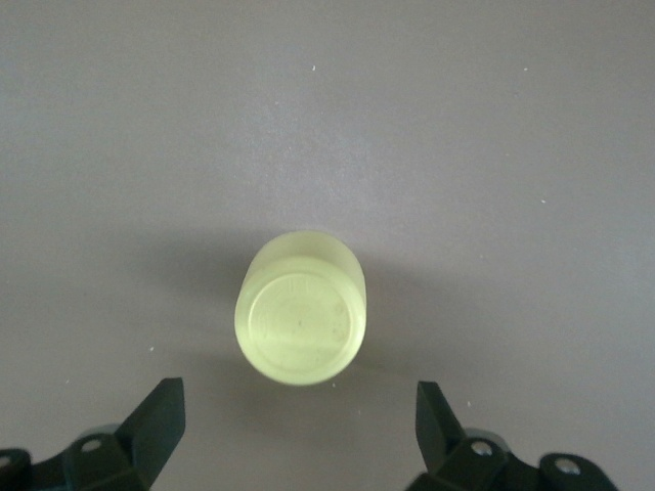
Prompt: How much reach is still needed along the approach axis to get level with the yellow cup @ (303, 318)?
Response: Approx. 0.6 cm.

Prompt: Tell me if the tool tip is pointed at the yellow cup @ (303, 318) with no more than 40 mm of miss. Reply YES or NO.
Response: YES

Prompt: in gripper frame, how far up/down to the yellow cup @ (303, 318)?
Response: Up by 2.9 cm.

